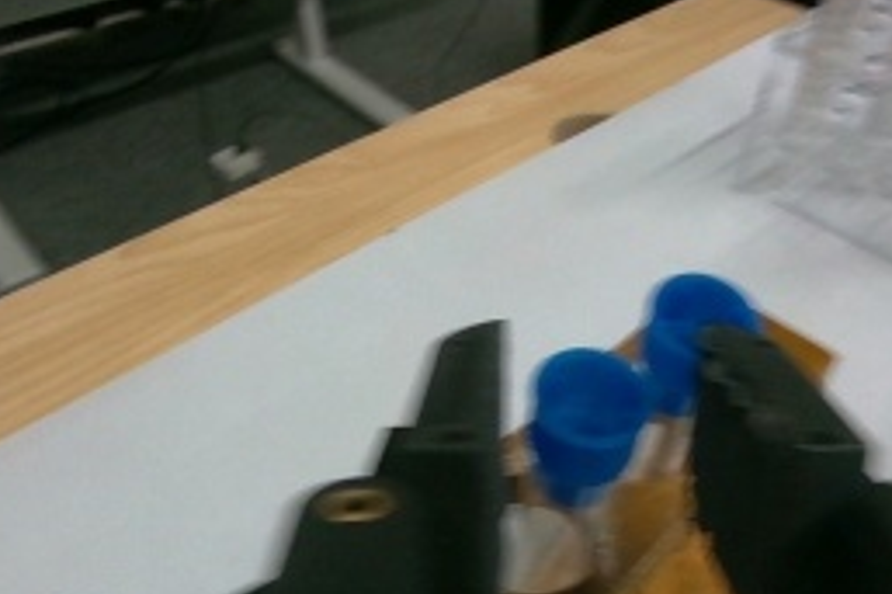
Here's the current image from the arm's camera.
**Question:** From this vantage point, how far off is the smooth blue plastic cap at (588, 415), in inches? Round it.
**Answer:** About 3 in.

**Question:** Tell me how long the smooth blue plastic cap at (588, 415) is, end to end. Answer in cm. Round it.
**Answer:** It's about 2 cm long.

